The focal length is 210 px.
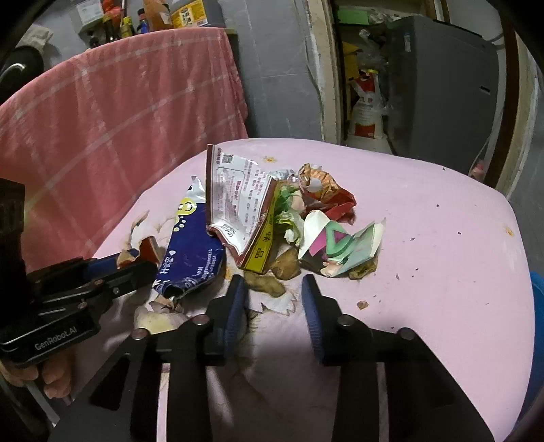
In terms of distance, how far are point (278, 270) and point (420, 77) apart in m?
0.955

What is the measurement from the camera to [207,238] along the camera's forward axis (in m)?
0.153

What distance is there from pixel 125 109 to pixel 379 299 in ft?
1.182

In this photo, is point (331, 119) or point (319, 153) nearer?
point (319, 153)

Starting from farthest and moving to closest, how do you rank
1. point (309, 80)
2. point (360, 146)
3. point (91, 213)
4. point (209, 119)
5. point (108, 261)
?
point (360, 146) > point (309, 80) > point (209, 119) > point (91, 213) > point (108, 261)

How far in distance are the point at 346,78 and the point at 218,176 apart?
1423mm

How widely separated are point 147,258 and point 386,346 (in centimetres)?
15.3

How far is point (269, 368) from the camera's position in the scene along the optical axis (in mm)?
84

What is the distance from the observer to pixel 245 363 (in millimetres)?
87

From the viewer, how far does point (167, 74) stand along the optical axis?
0.258m

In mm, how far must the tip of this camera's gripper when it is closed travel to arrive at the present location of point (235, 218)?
48

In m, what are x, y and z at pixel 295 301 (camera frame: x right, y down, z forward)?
(0.014, 0.042, 0.112)

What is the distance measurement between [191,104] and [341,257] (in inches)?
15.00

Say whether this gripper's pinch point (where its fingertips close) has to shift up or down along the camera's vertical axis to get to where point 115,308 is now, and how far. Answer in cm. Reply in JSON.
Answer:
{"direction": "down", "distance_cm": 3.0}

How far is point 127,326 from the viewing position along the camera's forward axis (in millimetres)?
113

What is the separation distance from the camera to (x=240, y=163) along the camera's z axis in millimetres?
126

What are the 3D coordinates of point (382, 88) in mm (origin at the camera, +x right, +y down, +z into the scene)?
(759, -930, 1029)

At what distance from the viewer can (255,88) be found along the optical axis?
51.3 centimetres

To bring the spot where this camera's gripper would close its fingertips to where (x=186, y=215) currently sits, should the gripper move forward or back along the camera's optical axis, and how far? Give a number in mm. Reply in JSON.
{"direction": "forward", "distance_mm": 47}

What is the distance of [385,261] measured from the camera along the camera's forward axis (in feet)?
0.398

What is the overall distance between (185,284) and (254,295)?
4.0 cm

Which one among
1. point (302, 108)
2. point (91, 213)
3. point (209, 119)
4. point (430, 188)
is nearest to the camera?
point (430, 188)

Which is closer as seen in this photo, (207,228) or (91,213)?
(207,228)

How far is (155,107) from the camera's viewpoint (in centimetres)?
26.2

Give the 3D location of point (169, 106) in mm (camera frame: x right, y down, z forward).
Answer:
(-174, -207, 287)

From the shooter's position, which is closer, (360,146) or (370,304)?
(370,304)

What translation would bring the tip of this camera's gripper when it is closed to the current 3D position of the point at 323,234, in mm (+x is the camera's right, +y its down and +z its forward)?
(34, -31, 5)
